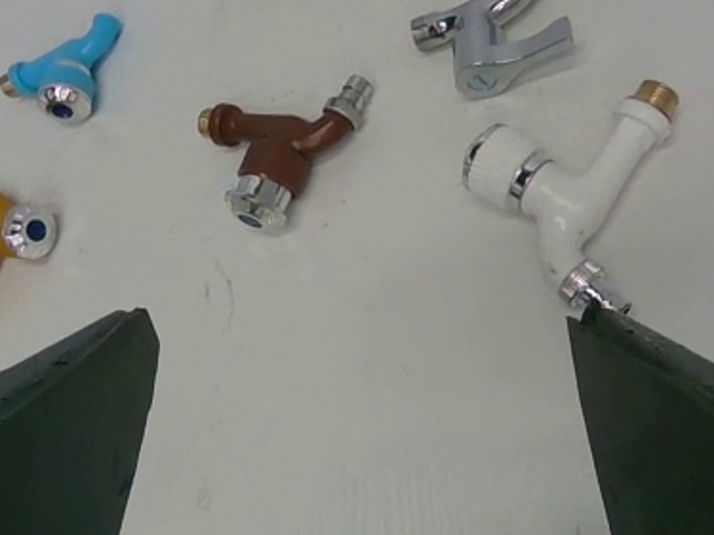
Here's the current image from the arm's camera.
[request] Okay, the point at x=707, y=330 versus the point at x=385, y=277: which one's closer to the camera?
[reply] point at x=707, y=330
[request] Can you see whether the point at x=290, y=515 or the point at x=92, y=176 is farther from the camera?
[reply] point at x=92, y=176
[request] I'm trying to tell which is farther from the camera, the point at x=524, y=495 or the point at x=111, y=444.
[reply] point at x=524, y=495
